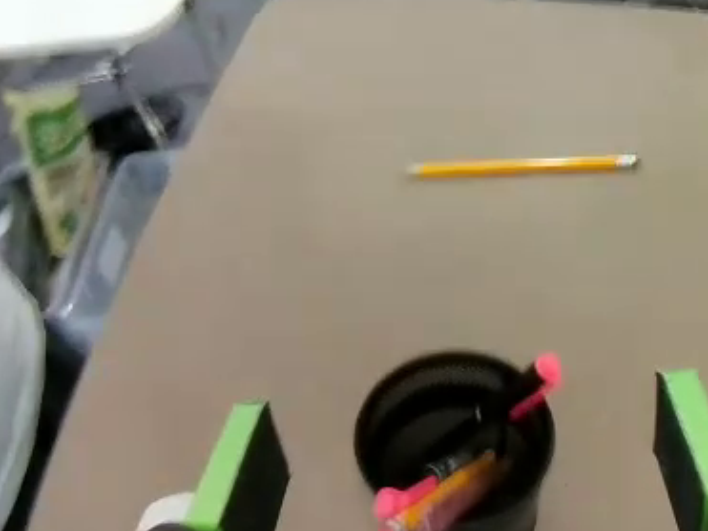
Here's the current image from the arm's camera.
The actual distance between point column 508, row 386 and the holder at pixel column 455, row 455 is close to 0.040 metres.
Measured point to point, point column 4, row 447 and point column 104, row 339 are 0.166 metres apart.
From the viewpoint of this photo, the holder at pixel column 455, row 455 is 0.301 metres away.
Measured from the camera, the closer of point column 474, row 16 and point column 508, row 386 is point column 508, row 386.
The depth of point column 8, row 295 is 0.559 metres.
